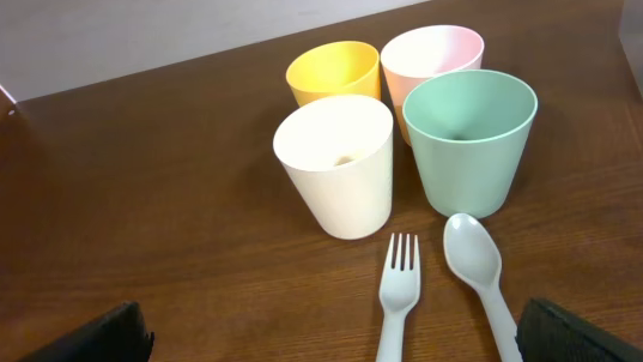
If you measured from the camera, how much farther would the surface at <168, 188> be than the surface at <634, 359>? (in mm) Answer: 332 millimeters
If you measured straight from the surface at <611, 278> to the surface at <156, 131> with a ruler, what would you get? (in mm) Answer: 469 millimeters
What is the distance between the camera and the surface at <156, 131>? (in mm) Answer: 481 millimeters
In this picture, how far from the camera is the surface at <611, 278>? (in mm) Answer: 218 millimeters
